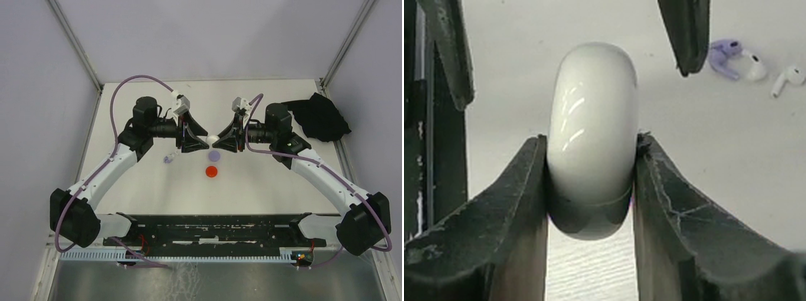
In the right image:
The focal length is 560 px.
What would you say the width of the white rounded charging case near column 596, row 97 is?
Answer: 1.9 cm
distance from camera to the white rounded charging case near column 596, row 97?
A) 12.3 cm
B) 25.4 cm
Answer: A
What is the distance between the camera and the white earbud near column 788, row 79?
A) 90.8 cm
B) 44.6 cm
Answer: B
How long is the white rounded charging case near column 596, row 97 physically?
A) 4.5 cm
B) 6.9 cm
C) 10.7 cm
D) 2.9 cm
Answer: A
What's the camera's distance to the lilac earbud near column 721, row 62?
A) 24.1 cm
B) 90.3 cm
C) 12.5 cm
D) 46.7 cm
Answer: D
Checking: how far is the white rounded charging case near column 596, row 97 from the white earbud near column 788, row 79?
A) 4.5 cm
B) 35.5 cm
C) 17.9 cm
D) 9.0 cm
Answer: B
